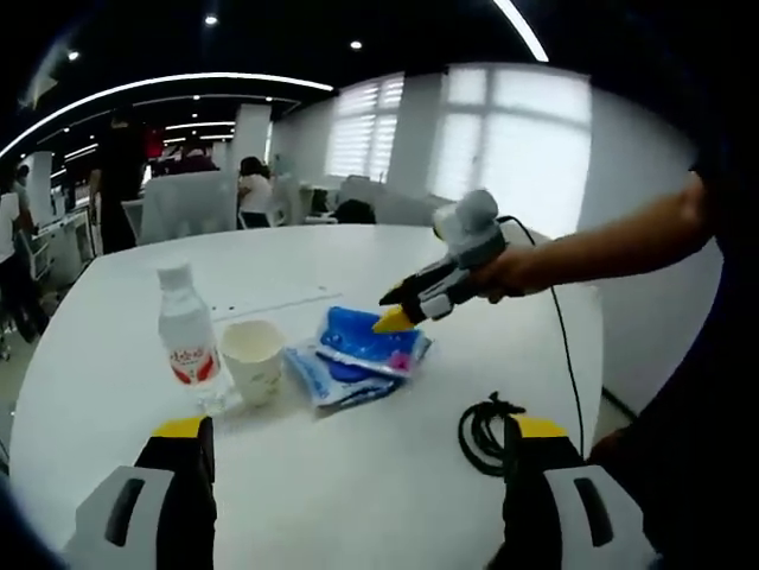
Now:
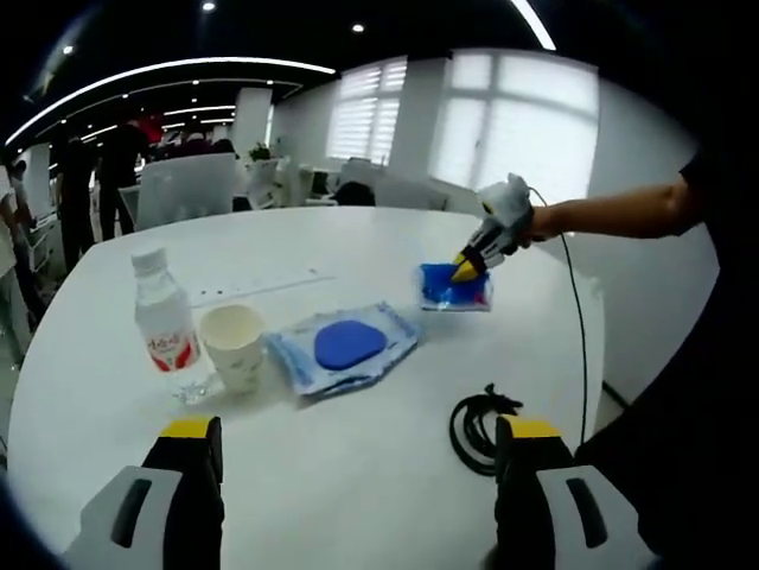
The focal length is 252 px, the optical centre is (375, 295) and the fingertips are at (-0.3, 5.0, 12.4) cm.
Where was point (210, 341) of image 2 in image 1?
[232, 354]
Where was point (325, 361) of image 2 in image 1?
[339, 374]
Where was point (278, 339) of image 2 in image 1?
[294, 353]
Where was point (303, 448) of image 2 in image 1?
[322, 456]
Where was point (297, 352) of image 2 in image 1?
[312, 365]
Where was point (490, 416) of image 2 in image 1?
[496, 421]
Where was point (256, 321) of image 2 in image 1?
[277, 336]
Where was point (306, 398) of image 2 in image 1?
[323, 409]
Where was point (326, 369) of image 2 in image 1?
[340, 382]
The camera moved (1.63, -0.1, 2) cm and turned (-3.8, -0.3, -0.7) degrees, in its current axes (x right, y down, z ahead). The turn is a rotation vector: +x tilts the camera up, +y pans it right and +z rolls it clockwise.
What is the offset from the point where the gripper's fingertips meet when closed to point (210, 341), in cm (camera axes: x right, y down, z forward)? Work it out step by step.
Same point in image 1: (232, 354)
Lens distortion: too large to triangulate
Depth ≈ 20.7 cm
Right of the camera ≈ -16.3 cm
Down from the camera ≈ 4.5 cm
From the fingertips = (right, down, depth) - fingertips = (-16.3, 4.5, 20.7) - (-0.3, 5.0, 12.4) = (-16.0, -0.5, 8.3) cm
Would the fingertips close on that exact spot? no
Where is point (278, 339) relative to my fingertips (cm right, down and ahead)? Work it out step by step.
Same point in image 1: (294, 353)
Lens distortion: too large to triangulate
Depth ≈ 31.2 cm
Right of the camera ≈ -12.9 cm
Down from the camera ≈ 5.7 cm
From the fingertips = (right, down, depth) - fingertips = (-12.9, 5.7, 31.2) - (-0.3, 5.0, 12.4) = (-12.6, 0.7, 18.8) cm
Would the fingertips close on that exact spot? no
